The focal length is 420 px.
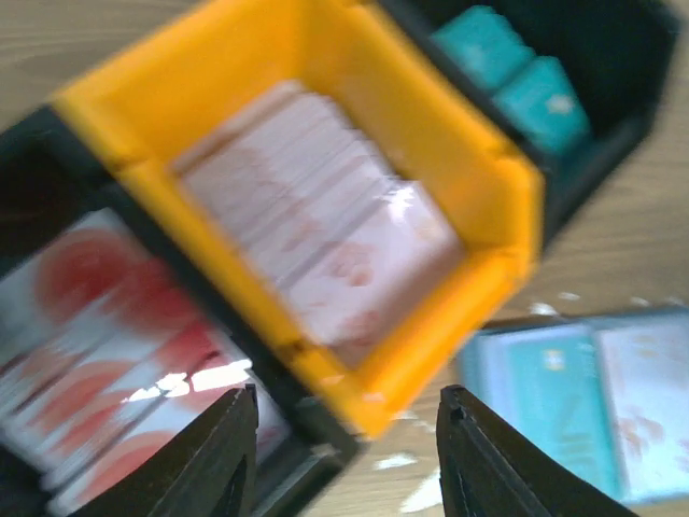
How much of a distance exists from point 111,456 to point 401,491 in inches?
5.47

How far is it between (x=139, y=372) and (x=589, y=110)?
11.01 inches

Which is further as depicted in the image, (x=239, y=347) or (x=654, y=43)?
(x=654, y=43)

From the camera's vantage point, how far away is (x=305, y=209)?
0.698 ft

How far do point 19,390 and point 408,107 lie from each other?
209 millimetres

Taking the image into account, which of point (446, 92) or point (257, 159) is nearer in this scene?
point (446, 92)

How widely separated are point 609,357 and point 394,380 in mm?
139

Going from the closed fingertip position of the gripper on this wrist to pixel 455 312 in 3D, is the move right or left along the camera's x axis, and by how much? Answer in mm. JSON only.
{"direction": "right", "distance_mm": 50}

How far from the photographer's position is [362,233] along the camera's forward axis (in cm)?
21.6

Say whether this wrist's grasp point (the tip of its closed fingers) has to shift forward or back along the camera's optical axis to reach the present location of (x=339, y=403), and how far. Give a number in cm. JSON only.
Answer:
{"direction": "forward", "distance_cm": 5.4}

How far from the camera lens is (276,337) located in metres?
0.141

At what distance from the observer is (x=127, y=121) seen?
165 millimetres

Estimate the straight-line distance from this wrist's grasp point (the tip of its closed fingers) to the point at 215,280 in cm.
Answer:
6.9

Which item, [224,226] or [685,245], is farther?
[685,245]

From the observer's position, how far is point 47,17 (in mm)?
232

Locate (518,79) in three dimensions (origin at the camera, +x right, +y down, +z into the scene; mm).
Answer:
(102, -107, 245)

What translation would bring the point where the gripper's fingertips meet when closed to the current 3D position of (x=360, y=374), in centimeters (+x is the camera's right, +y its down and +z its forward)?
(0.7, 1.7, 9.9)

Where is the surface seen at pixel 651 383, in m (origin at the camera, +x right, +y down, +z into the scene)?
(0.174, 0.068, 0.236)

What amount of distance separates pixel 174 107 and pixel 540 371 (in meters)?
0.223

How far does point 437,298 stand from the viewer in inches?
8.09

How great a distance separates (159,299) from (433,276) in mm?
137

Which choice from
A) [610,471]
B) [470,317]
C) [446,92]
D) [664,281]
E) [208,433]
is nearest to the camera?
[208,433]

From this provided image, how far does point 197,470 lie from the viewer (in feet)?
0.207

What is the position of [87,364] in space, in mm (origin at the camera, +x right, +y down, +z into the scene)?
(-114, 45, 186)

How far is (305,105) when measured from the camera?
224 millimetres

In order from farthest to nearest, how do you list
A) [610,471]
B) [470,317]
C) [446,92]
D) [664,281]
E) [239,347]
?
[664,281] > [610,471] > [470,317] > [446,92] > [239,347]

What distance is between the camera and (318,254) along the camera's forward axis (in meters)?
0.210
